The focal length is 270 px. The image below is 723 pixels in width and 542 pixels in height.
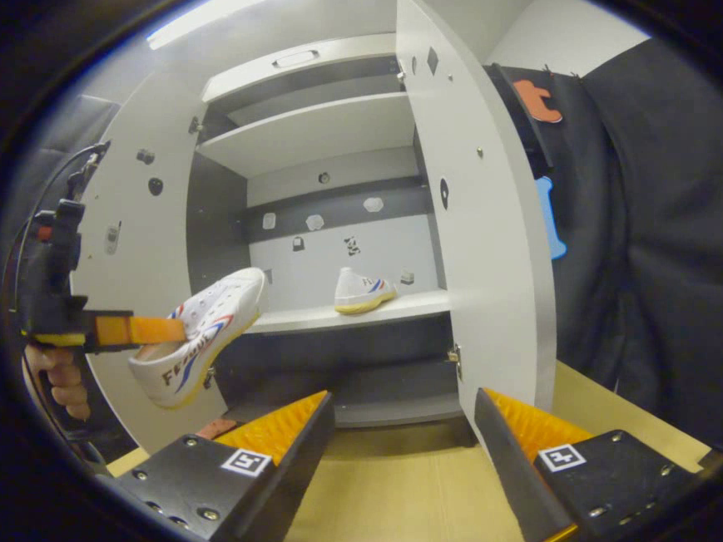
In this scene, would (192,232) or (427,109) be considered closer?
(427,109)

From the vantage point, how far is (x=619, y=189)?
1.996 ft

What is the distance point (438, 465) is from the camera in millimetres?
339

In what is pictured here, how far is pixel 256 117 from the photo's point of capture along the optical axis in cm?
63.7

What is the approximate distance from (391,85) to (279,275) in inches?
27.16

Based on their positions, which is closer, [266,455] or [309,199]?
[266,455]

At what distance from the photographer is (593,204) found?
643 millimetres

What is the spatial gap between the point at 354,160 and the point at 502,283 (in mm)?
661

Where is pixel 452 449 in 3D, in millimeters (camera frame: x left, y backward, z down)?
(-157, -378, 384)

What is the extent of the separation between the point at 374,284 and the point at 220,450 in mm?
382

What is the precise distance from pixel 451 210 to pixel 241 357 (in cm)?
59.1

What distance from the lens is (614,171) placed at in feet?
1.988

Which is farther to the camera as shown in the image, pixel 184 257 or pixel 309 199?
pixel 309 199

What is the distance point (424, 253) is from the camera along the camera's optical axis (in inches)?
26.56

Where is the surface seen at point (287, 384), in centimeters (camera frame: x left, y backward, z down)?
(18.8, -57.6, 30.4)

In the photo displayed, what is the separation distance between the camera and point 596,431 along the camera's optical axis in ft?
0.935

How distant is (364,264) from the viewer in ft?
2.298
